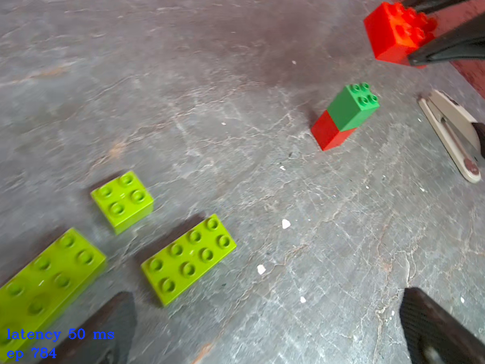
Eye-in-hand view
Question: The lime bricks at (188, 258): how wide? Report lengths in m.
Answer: approximately 0.031 m

